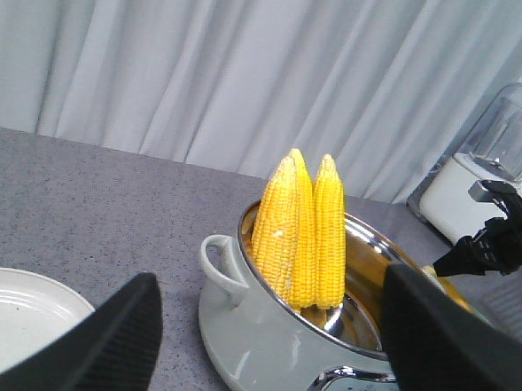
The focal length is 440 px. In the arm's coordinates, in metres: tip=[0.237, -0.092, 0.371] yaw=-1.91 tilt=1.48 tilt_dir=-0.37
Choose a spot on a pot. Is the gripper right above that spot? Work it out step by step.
Pot: pixel (262, 347)
Going straight down, the gripper lands: below the picture
Gap right in the picture ≈ 0.077 m
Gap up in the picture ≈ 0.180 m
Picture right, in the arm's axes = (cos(yaw), sin(yaw)) = (cos(-1.91), sin(-1.91)) = (-0.333, -0.943)
Picture up, in the arm's axes = (-sin(yaw), cos(yaw)) = (0.943, -0.333)
Move = gap right * picture right + gap up * picture up = 0.077 * (-0.333, -0.943) + 0.180 * (0.943, -0.333) = (0.144, -0.133) m
Goal = tip + move = (0.237, -0.092) + (0.144, -0.133) = (0.381, -0.225) m
Distance to move = sqrt(0.144^2 + (-0.133)^2) = 0.196 m
Lined up (within 0.02 m)? 0.196 >= 0.02, so no
